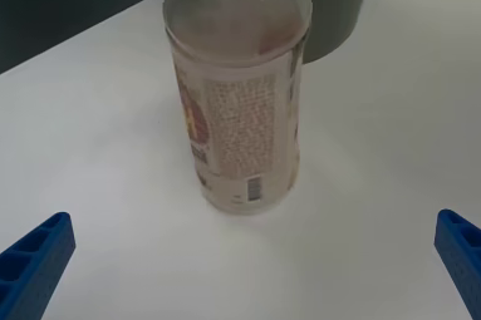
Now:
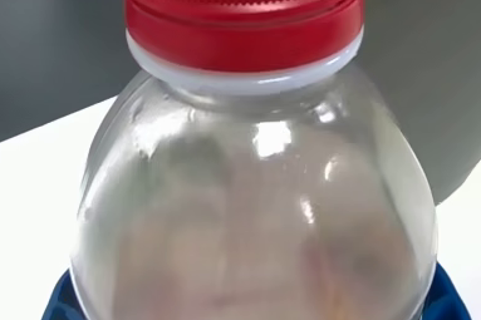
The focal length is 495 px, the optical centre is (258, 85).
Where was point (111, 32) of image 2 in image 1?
[47, 18]
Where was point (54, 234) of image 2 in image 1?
[85, 104]
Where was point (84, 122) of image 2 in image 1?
[86, 38]
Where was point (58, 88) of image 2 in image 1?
hidden
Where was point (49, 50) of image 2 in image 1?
out of view
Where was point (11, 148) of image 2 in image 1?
[37, 61]
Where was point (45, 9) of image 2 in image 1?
out of view
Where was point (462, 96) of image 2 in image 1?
out of view
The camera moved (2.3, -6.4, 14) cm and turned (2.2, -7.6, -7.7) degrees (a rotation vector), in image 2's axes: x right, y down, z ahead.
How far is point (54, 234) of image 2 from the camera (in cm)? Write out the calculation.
In image 1: (85, 104)
Lens distortion: small
Without the rotation = (85, 104) rotated by (-2.2, 7.6, 7.7) degrees = (153, 104)
Shift in y = 104 - 234 = -130 px
Pixels from centre = 104 - 85 = 19 px
Depth = (focal length · move down - pixels from centre · move ahead) / shift = (495 · (-6.4) - 19 · 14) / (-130) = (-3168 - 266) / (-130) = -3434 / (-130) = 26.4 cm
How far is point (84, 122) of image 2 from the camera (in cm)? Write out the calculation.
In image 1: (86, 38)
Lens distortion: small
Without the rotation = (86, 38) rotated by (-2.2, 7.6, 7.7) degrees = (163, 41)
Shift in y = 41 - 122 = -81 px
Pixels from centre = 41 - 85 = -44 px
Depth = (focal length · move down - pixels from centre · move ahead) / shift = (495 · (-6.4) - (-44) · 14) / (-81) = (-3168 - (-616)) / (-81) = -2552 / (-81) = 31.5 cm
